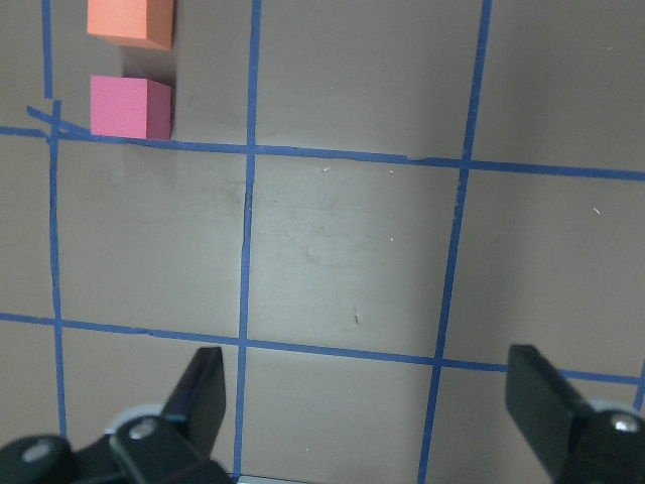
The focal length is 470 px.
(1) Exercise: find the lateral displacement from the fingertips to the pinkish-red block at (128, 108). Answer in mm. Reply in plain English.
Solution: Measured sideways from the fingers, the position of the pinkish-red block at (128, 108) is 226 mm to the left.
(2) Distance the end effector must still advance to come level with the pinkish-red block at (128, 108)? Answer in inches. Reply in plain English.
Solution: Looking down the gripper's axis, the fingertips are behind the pinkish-red block at (128, 108) by 13.6 in.
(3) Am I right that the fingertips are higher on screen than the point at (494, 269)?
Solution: No.
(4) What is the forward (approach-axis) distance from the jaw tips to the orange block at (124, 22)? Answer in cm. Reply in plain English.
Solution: To be level with the orange block at (124, 22), the gripper must still advance 34.3 cm.
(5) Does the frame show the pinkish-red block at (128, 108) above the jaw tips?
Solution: Yes.
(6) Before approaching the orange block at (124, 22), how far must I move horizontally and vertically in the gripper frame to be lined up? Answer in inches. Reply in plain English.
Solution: To center the orange block at (124, 22) on the tool axis, the gripper moves 8.7 in to the left and 7.3 in up.
